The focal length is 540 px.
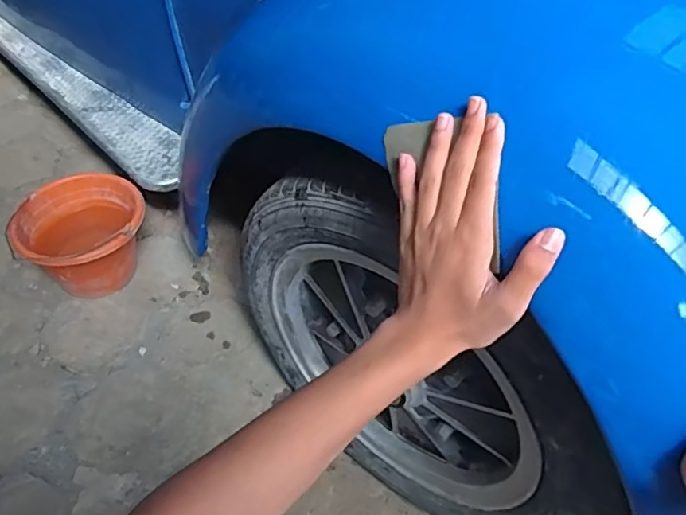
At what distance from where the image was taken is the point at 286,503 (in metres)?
0.388

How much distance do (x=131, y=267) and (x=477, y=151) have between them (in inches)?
32.49

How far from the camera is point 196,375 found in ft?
3.070

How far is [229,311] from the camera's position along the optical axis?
40.82 inches

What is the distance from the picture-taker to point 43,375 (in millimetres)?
895

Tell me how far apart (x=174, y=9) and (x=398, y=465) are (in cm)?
78.5

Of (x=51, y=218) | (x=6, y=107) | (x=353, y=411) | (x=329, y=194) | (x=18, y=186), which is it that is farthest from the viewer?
(x=6, y=107)

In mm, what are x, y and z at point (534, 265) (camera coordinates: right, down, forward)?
(124, 6, 382)

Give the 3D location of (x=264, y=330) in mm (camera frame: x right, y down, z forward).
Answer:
(-129, 119, 868)

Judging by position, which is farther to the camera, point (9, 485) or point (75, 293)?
point (75, 293)

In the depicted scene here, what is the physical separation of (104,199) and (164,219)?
0.170 meters

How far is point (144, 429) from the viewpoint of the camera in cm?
84.8

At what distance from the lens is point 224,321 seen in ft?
3.345

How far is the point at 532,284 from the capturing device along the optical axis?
38.4cm

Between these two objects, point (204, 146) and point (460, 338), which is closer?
point (460, 338)

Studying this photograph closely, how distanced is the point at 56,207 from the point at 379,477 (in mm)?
772

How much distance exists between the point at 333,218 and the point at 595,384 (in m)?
0.282

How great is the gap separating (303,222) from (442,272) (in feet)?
0.812

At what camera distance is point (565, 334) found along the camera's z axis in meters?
0.443

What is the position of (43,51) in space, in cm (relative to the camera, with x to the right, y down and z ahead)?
(-72.7, -50.3, 123.9)

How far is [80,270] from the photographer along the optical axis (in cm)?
92.4

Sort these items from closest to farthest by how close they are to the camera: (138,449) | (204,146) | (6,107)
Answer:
(204,146), (138,449), (6,107)

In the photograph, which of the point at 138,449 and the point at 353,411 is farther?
the point at 138,449
